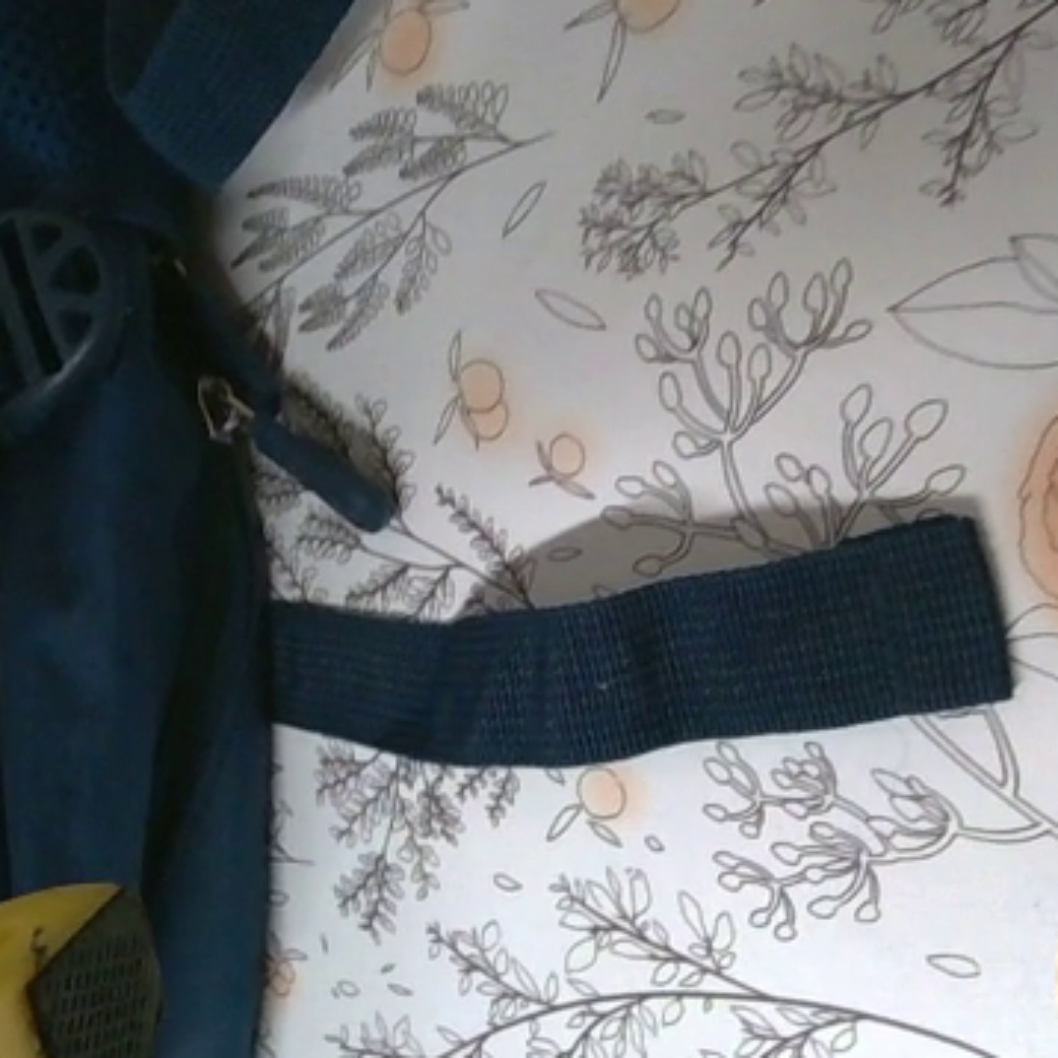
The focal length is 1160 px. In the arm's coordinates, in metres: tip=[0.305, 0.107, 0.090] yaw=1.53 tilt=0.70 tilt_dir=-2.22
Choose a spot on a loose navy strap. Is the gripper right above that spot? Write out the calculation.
Loose navy strap: at (642, 648)
Spot straight below the gripper: (917, 722)
Gap right in the picture ≈ -0.038 m
Gap up in the picture ≈ 0.008 m
Picture right, in the arm's axes = (cos(yaw), sin(yaw)) = (cos(1.53), sin(1.53)) = (0.041, 0.999)
Picture up, in the arm's axes = (-sin(yaw), cos(yaw)) = (-0.999, 0.041)
Move = gap right × picture right + gap up × picture up = -0.038 × (0.041, 0.999) + 0.008 × (-0.999, 0.041) = (-0.010, -0.038) m
New position = tip + move = (0.305, 0.107) + (-0.010, -0.038) = (0.295, 0.069) m
Length of the move = √((-0.010)² + (-0.038)²) = 0.039 m
Lined up (within 0.02 m)? 0.039 ≥ 0.02, so no
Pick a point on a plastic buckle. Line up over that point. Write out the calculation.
Plastic buckle: at (39, 311)
Spot straight below the gripper: (917, 722)
Gap right in the picture ≈ -0.124 m
Gap up in the picture ≈ 0.060 m
Picture right, in the arm's axes = (cos(yaw), sin(yaw)) = (cos(1.53), sin(1.53)) = (0.041, 0.999)
Picture up, in the arm's axes = (-sin(yaw), cos(yaw)) = (-0.999, 0.041)
Move = gap right × picture right + gap up × picture up = -0.124 × (0.041, 0.999) + 0.060 × (-0.999, 0.041) = (-0.065, -0.121) m
New position = tip + move = (0.305, 0.107) + (-0.065, -0.121) = (0.240, -0.014) m
Length of the move = √((-0.065)² + (-0.121)²) = 0.137 m
Lined up to begin with (within 0.02 m)? 0.137 ≥ 0.02, so no
